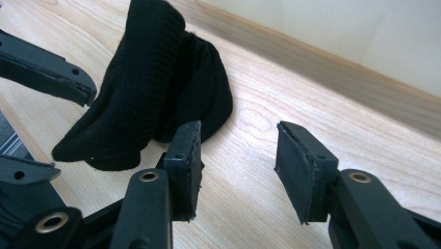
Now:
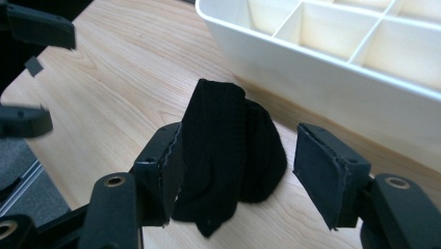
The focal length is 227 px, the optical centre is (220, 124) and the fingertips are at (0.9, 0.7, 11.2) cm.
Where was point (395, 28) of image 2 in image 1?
out of view
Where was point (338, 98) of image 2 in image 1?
out of view
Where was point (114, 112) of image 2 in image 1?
[73, 44]
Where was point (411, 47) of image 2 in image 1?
out of view
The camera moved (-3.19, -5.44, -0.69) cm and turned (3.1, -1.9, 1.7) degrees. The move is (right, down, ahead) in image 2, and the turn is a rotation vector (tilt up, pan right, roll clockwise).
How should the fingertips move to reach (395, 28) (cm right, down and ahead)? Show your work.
Match in image 1: out of view, so can't triangulate
Depth ≈ 14.7 cm
Right of the camera ≈ 11.5 cm
Down from the camera ≈ -6.3 cm
Offset = (right, down, depth) - fingertips = (11.5, -6.3, 14.7) - (0.9, 0.7, 11.2) = (10.6, -7.0, 3.5) cm
Would closing now pinch that exact spot? no
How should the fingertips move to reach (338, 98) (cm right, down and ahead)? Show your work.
Match in image 1: out of view, so can't triangulate
Depth ≈ 13.8 cm
Right of the camera = (x - centre x) × depth / focal length = (338 - 220) × 13.8 / 227 = 7.2 cm
Down from the camera = (y - centre y) × depth / focal length = (98 - 124) × 13.8 / 227 = -1.6 cm
Offset = (right, down, depth) - fingertips = (7.2, -1.6, 13.8) - (0.9, 0.7, 11.2) = (6.3, -2.3, 2.6) cm
Would closing now pinch that exact spot? no
